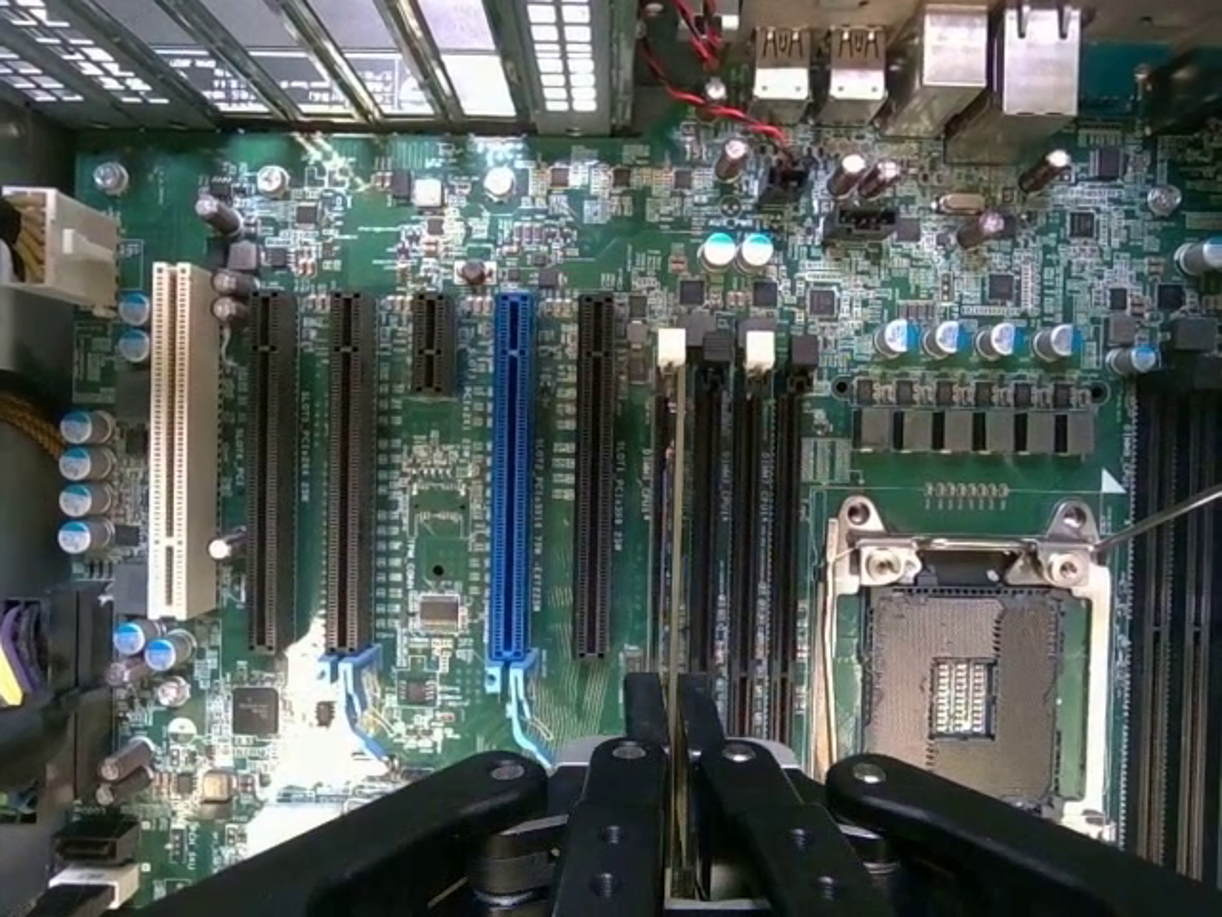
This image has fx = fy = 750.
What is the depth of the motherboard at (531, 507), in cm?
19.5
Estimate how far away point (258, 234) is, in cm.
19.4
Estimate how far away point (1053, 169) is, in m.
0.18
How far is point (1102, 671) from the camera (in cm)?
19.3
